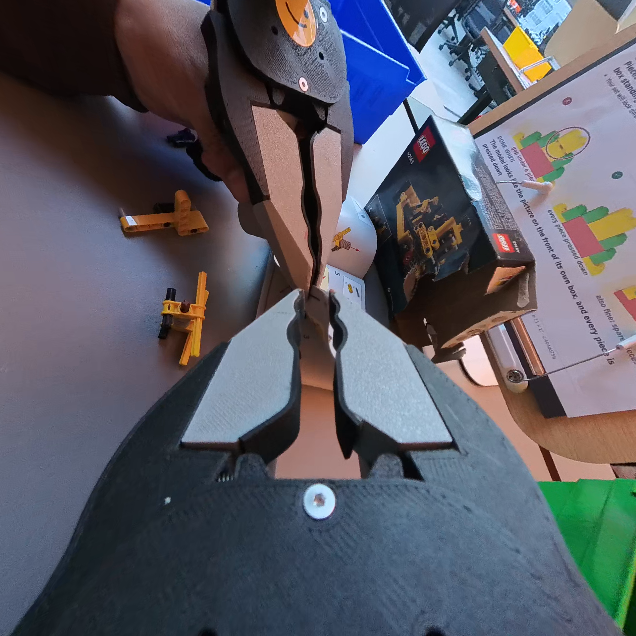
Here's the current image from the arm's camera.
The camera's distance to the booklet seen at (x=347, y=285) comes out to 264 mm.
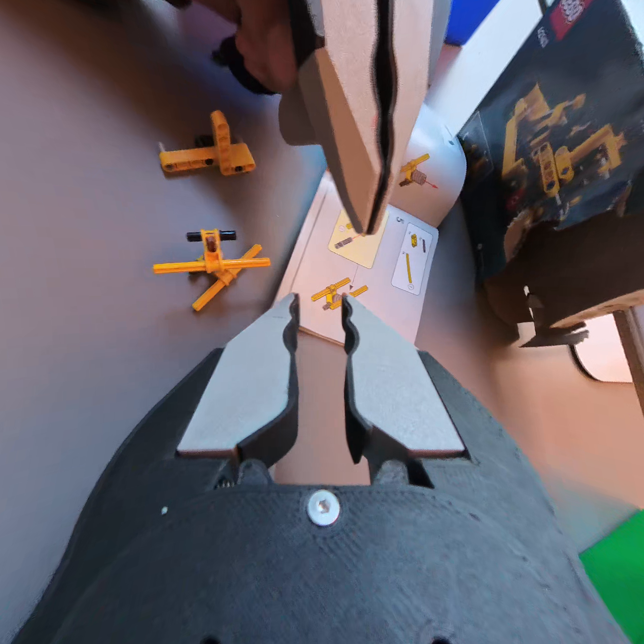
The camera's distance to the instruction booklet seen at (x=362, y=265) comes out to 193 mm.
